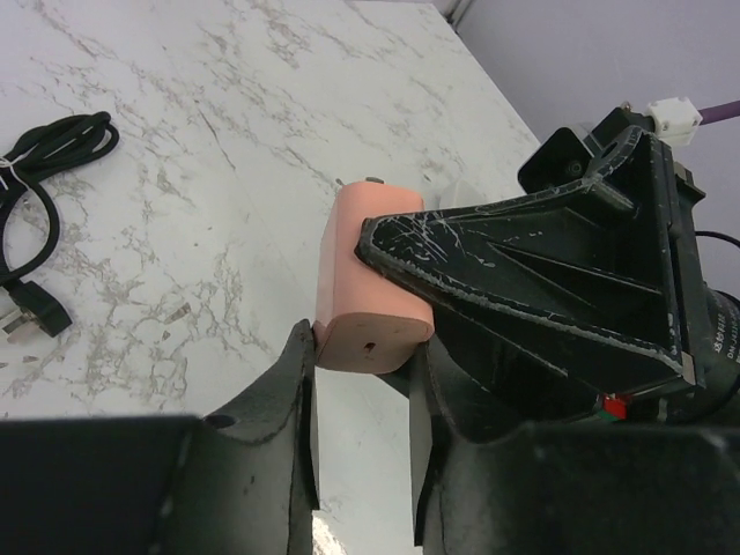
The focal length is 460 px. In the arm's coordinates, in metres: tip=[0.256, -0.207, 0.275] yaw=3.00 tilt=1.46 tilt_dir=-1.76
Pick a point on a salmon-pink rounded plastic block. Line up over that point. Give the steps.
Salmon-pink rounded plastic block: at (371, 324)
Where the gripper would land: (371, 335)
Gap right in the image ≈ -0.011 m
Gap up in the image ≈ -0.012 m (as if seen from straight overhead; perspective puts the point's pixel above the landing spot)
Image right, in the arm's axes = (cos(yaw), sin(yaw)) = (cos(3.00), sin(3.00)) = (-0.990, 0.141)
Image up, in the arm's axes = (-sin(yaw), cos(yaw)) = (-0.141, -0.990)
Move = gap right · image right + gap up · image up = -0.011 · (-0.990, 0.141) + (-0.012) · (-0.141, -0.990) = (0.013, 0.010) m
Target = tip + move = (0.256, -0.207) + (0.013, 0.010) = (0.269, -0.197) m
Distance to move = √(0.013² + 0.010²) = 0.016 m
Lined up before moving (within 0.02 m)? 0.016 < 0.02, so yes
